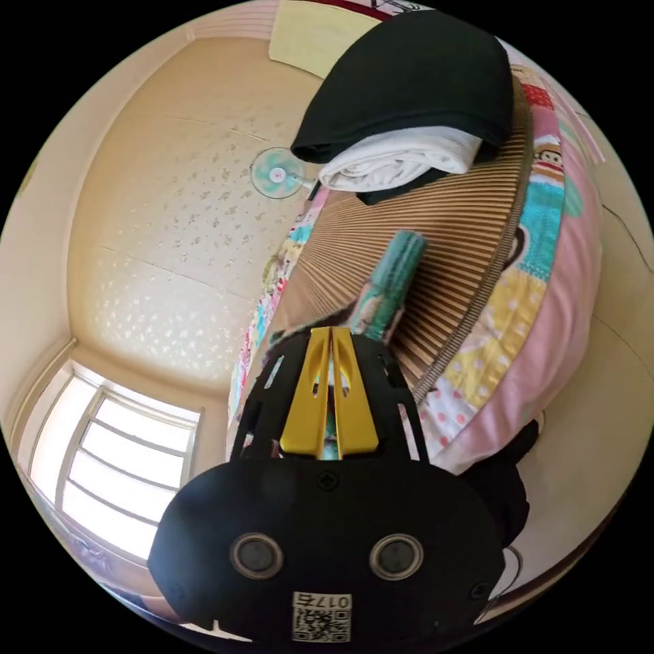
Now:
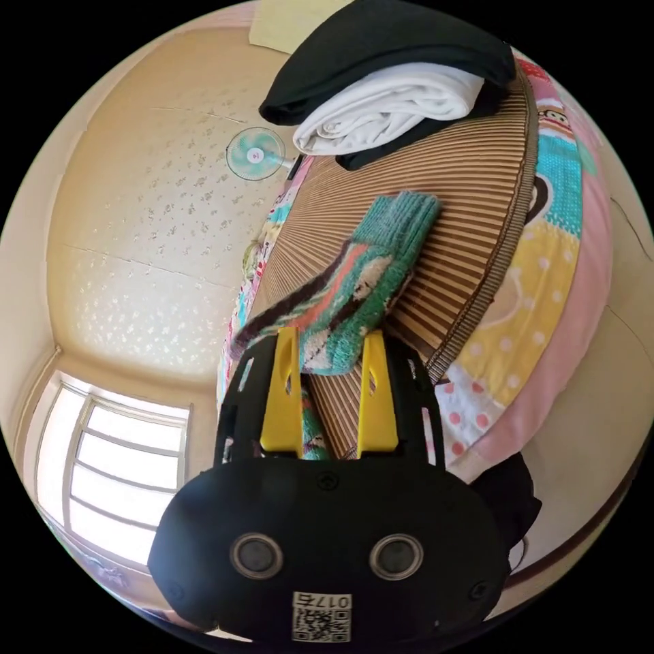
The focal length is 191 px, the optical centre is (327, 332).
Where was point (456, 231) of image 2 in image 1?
[449, 275]
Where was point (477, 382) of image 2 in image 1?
[457, 390]
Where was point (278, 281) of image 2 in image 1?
[300, 299]
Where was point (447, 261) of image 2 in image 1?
[440, 299]
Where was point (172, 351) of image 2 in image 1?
[189, 355]
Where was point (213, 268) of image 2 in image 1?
[234, 279]
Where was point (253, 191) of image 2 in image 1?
[275, 208]
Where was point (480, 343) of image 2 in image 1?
[459, 362]
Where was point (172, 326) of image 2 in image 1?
[190, 332]
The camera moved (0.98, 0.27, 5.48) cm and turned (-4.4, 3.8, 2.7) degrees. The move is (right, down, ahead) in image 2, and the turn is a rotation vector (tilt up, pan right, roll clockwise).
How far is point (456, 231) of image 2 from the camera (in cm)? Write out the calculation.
Same point in image 1: (449, 275)
Lens distortion: too large to triangulate
Depth by eye: about 12.6 cm
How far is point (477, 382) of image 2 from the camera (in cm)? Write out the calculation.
Same point in image 1: (457, 390)
Lens distortion: too large to triangulate
Depth by eye: about 9.8 cm
